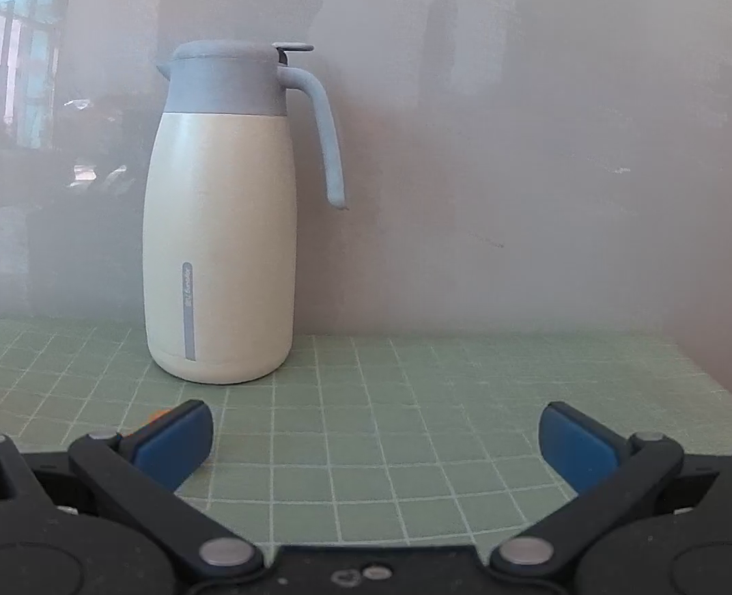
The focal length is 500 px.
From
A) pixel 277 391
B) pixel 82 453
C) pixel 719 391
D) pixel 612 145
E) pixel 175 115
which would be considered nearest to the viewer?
pixel 82 453

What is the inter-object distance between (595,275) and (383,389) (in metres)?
0.298

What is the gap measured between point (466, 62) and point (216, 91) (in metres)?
0.251

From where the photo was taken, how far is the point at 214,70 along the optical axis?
32.4 cm

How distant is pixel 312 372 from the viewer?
0.423m

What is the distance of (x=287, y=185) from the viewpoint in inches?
14.99

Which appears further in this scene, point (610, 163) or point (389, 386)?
point (610, 163)

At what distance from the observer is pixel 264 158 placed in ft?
1.164

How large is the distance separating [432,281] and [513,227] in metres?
0.103

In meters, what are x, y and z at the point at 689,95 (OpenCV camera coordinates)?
(0.389, -0.243, 0.488)

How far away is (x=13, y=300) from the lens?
46.2 cm

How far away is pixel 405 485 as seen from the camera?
30.1 centimetres

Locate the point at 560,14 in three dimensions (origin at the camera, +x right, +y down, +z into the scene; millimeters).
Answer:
(202, -295, 444)

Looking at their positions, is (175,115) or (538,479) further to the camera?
(175,115)

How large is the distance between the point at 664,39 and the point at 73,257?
0.699m

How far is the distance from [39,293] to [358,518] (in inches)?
16.42

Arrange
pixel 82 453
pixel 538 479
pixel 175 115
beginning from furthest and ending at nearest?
pixel 175 115 → pixel 538 479 → pixel 82 453

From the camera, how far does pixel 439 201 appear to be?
0.491 metres

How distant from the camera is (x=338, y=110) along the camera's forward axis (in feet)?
1.481

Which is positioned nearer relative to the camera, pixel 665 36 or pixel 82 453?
pixel 82 453

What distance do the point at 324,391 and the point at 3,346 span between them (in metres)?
0.308

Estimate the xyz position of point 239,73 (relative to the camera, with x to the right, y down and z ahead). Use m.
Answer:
(-0.091, -0.158, 0.329)

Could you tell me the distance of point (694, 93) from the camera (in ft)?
1.602
